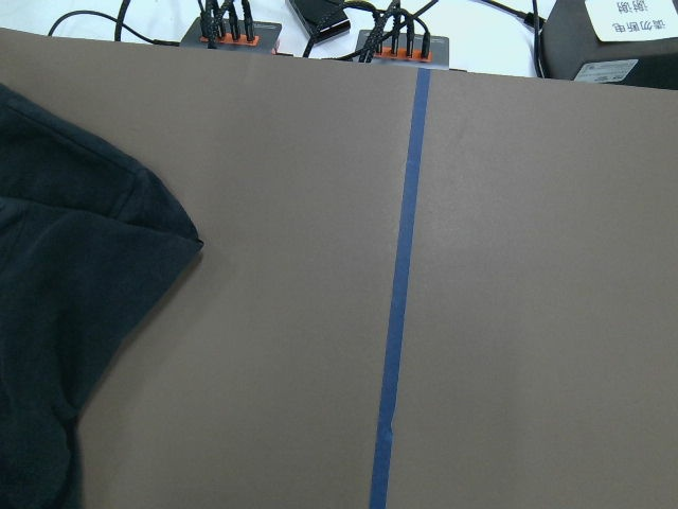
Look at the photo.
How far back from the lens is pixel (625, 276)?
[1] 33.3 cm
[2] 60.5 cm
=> [1] 33.3 cm
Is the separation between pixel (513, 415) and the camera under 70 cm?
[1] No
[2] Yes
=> [2] Yes
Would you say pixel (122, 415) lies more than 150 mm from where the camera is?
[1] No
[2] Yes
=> [2] Yes
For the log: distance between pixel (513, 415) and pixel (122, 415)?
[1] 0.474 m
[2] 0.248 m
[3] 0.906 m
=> [2] 0.248 m
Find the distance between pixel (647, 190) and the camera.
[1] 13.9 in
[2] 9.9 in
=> [1] 13.9 in
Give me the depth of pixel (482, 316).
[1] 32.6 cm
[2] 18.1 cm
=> [1] 32.6 cm
